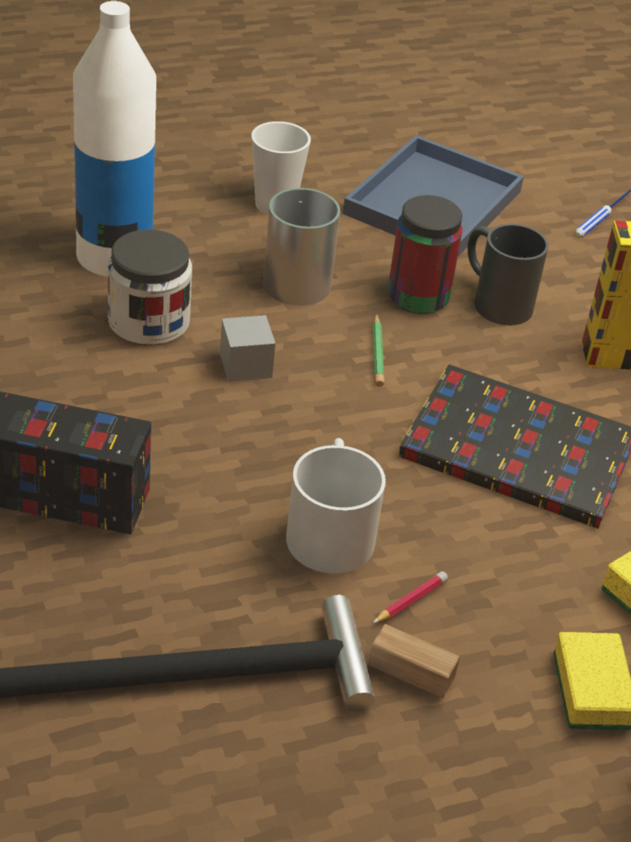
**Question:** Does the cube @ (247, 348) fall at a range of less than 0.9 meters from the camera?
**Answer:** No

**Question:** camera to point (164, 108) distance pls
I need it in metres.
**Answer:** 2.01

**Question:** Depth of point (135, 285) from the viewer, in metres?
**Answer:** 1.58

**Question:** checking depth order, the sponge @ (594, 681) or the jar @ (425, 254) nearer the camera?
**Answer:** sponge

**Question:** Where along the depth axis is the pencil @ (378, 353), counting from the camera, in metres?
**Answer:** 1.65

